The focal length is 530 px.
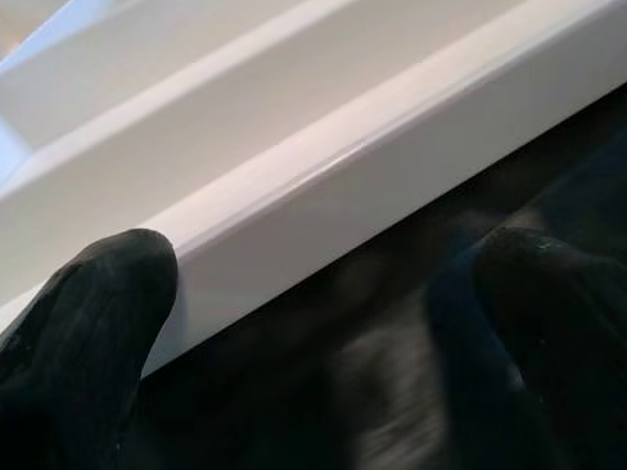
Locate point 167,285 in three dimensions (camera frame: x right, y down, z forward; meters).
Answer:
(-0.027, 0.010, 0.098)

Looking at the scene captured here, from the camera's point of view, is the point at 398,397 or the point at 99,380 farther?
the point at 398,397

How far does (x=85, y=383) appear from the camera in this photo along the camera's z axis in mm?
66

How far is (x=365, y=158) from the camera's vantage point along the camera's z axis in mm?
101

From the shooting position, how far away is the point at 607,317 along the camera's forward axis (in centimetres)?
7.0

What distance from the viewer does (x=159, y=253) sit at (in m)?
0.10

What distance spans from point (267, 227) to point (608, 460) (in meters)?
0.06

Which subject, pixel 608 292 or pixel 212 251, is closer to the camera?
pixel 608 292

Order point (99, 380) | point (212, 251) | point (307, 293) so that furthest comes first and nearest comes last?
point (307, 293) → point (212, 251) → point (99, 380)

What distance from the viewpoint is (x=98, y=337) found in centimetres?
7.1

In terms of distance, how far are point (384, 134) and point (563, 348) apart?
47 millimetres

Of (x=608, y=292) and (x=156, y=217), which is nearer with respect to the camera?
(x=608, y=292)

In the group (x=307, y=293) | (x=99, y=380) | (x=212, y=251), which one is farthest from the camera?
(x=307, y=293)

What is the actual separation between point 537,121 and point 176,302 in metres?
0.09

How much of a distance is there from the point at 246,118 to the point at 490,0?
2.53 inches

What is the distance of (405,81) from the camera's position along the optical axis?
108mm

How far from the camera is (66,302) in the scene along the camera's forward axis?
6.7 centimetres

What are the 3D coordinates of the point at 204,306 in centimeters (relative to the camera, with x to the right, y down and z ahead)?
(-2.3, 1.5, 11.3)

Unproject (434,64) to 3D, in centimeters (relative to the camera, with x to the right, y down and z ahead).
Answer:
(2.5, -3.5, 10.9)

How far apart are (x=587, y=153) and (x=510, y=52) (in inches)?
1.50

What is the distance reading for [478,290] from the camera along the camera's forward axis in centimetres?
10.3

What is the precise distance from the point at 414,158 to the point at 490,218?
0.04 m

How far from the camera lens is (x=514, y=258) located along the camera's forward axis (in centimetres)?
9.0
